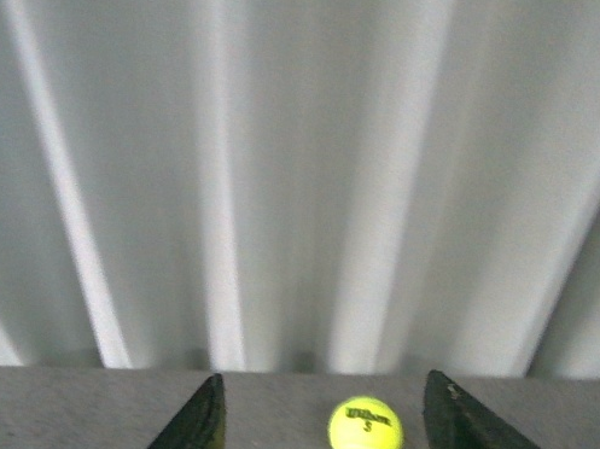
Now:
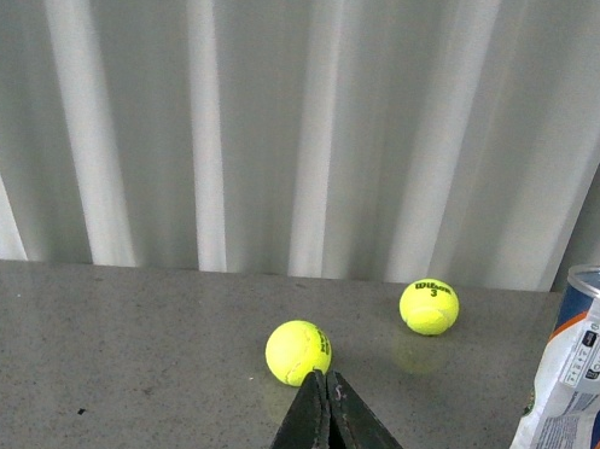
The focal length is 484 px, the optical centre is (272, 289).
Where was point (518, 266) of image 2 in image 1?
[485, 353]
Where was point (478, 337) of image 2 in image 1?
out of view
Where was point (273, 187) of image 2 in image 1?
[177, 276]
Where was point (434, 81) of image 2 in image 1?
[364, 152]
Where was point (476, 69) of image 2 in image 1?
[417, 140]
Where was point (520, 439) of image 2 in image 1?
out of view
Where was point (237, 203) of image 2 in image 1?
[133, 298]
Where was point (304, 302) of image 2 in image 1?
hidden
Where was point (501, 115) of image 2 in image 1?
[455, 189]
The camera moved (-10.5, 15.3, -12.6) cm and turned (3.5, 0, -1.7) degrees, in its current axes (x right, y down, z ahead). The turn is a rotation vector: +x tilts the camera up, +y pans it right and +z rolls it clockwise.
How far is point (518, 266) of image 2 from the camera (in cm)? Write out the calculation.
In image 1: (485, 353)
Lens distortion: small
Corrected for the turn = (485, 353) rotated by (-3.5, 0, 1.7) degrees = (485, 390)
Disparity in y = 390 − 266 = 124 px
Pixels from centre = 390 − 289 = 101 px
Depth = (focal length × move down − pixels from centre × move ahead) / disparity = (484 × 15.3 − 101 × (-12.6)) / 124 = (7405.2 − (-1272.6)) / 124 = 8677.8 / 124 = 70.0 cm
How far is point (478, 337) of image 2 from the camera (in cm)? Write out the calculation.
In image 1: out of view, so can't triangulate
Depth ≈ 60.4 cm
